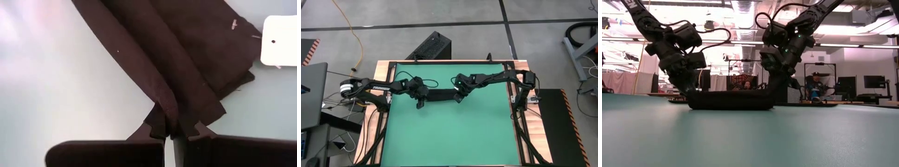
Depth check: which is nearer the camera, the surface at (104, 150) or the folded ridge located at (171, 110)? the surface at (104, 150)
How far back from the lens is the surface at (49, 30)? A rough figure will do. 21cm
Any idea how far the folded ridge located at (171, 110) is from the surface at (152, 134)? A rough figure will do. 3cm
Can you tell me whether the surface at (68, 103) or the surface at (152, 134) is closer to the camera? the surface at (152, 134)
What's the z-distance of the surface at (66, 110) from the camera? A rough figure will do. 19cm
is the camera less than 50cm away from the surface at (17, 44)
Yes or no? yes
